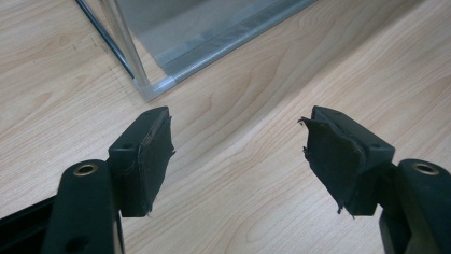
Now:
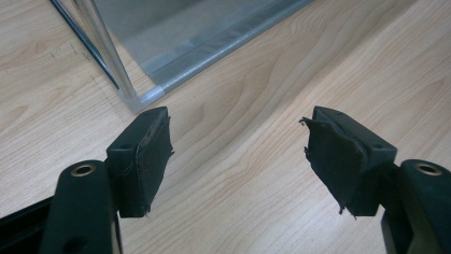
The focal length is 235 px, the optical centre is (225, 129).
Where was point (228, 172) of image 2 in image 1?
[233, 158]
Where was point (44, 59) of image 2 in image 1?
[67, 51]
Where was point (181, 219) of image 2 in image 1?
[187, 199]
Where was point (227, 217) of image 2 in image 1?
[231, 200]
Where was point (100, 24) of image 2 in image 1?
[118, 14]
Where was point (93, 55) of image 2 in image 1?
[111, 47]
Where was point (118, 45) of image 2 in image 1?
[134, 39]
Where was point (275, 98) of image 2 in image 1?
[281, 90]
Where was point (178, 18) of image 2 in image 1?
[190, 14]
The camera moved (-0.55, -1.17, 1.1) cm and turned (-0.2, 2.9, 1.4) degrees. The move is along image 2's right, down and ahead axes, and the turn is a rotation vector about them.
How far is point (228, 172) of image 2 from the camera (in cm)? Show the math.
In image 1: (233, 158)
Lens distortion: small
Without the rotation = (233, 158) rotated by (0.2, -2.9, -1.4) degrees = (222, 157)
Disparity in y = 157 − 172 = -15 px
Pixels from centre = 157 − 129 = 28 px
Depth = (focal length × move down − pixels from centre × move ahead) / disparity = (235 × (-1.17) − 28 × 1.1) / (-15) = (-274.95 − 30.8) / (-15) = -305.75 / (-15) = 20.4 cm
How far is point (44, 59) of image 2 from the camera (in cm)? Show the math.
In image 1: (67, 51)
Lens distortion: small
Without the rotation = (67, 51) rotated by (0.2, -2.9, -1.4) degrees = (47, 51)
Disparity in y = 51 − 59 = -8 px, too small to triangulate
Depth by eye ≈ 23.4 cm
